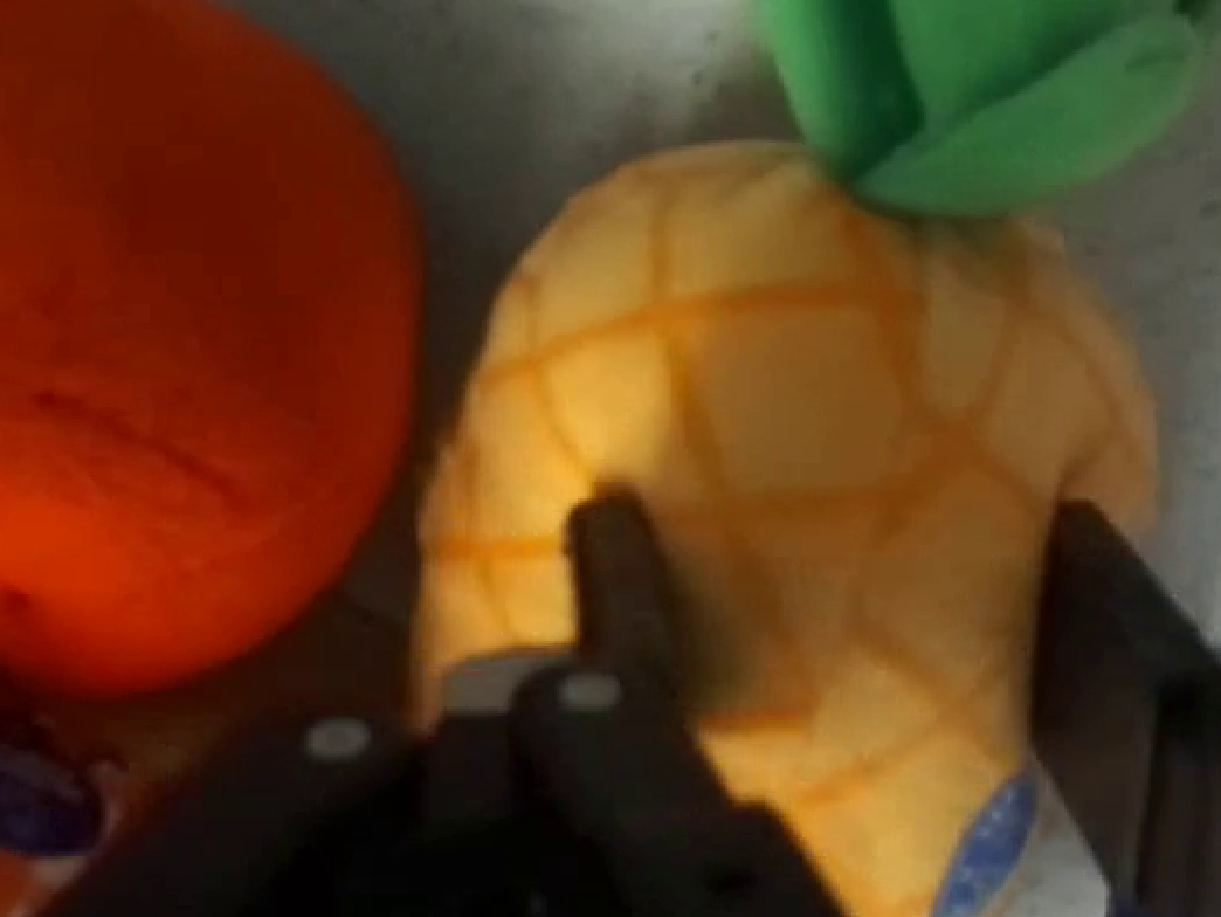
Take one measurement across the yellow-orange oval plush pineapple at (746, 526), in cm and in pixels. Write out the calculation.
Real size ≈ 6.1 cm
Edges: (453, 420), (1032, 629)
Apparent size = √((1032 − 453)² + (629 − 420)²) = 616 px
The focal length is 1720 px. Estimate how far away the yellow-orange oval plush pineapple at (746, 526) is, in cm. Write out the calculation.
Distance from the camera = focal length × real size ÷ apparent size = 1720 × 6.1 ÷ 616 = 17.0 cm
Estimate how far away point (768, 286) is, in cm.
16.0
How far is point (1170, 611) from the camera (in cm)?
14.2
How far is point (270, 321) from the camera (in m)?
0.171
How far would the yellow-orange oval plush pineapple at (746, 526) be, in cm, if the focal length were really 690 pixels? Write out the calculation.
Distance from the camera = focal length × real size ÷ apparent size = 690 × 6.1 ÷ 616 = 6.8 cm
